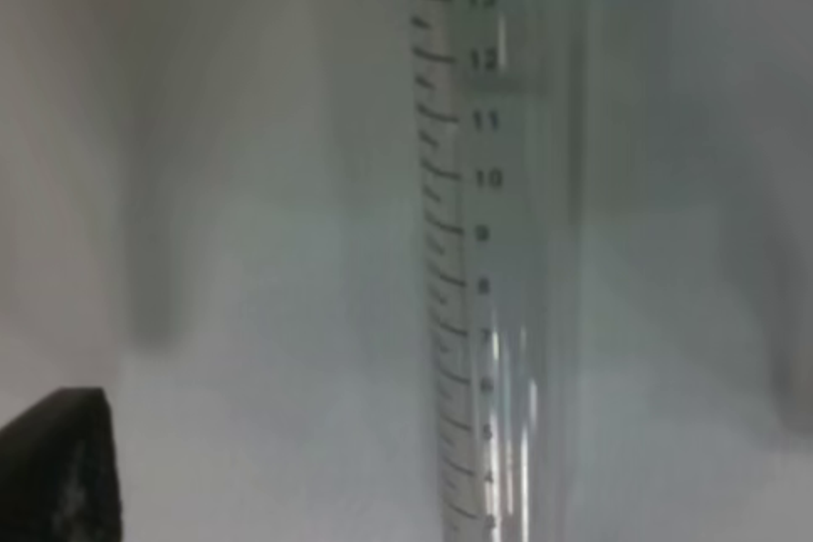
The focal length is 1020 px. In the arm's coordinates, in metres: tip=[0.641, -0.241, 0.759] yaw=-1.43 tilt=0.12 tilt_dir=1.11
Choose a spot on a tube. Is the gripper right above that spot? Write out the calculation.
Tube: pixel (491, 232)
Where the gripper would land: (474, 348)
Error right in the image ≈ 0.001 m
Error up in the image ≈ 0.017 m
Image right, in the arm's axes = (cos(yaw), sin(yaw)) = (cos(-1.43), sin(-1.43)) = (0.140, -0.990)
Image up, in the arm's axes = (-sin(yaw), cos(yaw)) = (0.990, 0.140)
Move = error right × image right + error up × image up = 0.001 × (0.140, -0.990) + 0.017 × (0.990, 0.140) = (0.017, 0.001) m
Goal = tip + move = (0.641, -0.241) + (0.017, 0.001) = (0.658, -0.240) m
Length of the move = √(0.017² + 0.001²) = 0.017 m
Lined up (within 0.02 m)? 0.017 < 0.02, so yes
